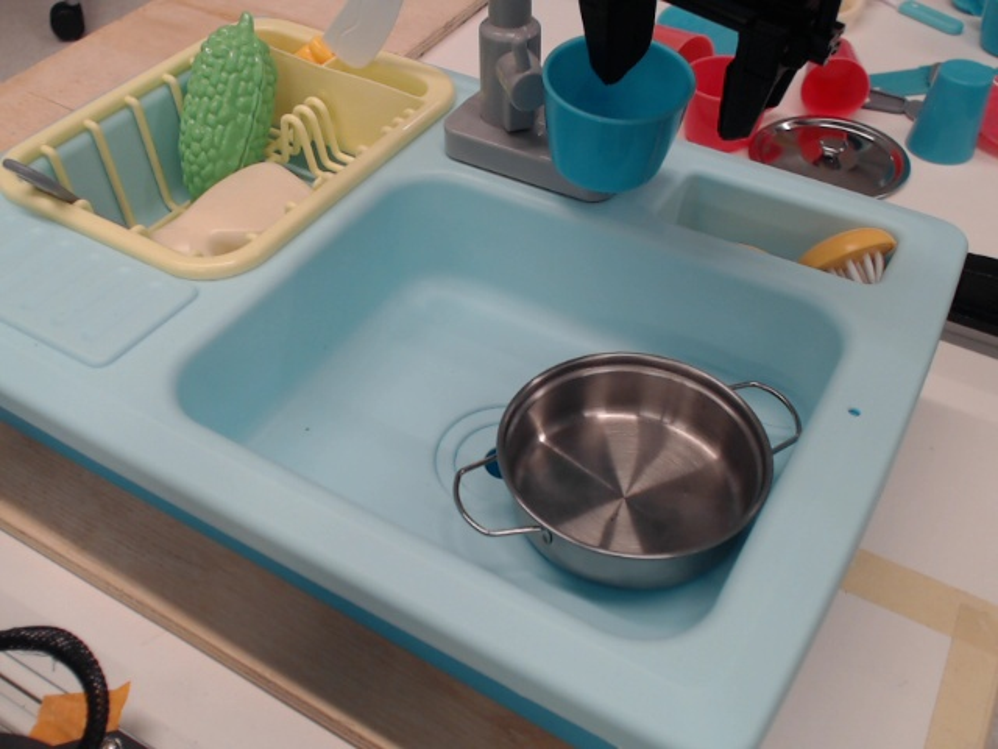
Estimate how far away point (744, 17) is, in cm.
30.6
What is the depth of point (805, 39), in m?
0.297
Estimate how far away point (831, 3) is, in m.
0.286
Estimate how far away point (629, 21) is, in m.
0.345
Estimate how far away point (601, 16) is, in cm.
33.4
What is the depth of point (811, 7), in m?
0.297
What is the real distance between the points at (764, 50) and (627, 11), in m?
0.064
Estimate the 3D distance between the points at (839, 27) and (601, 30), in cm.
8.4
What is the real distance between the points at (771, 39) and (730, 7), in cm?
2.2
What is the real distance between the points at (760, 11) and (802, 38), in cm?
1.6
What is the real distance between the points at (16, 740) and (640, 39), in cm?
31.0
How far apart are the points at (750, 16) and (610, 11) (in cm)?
5.1
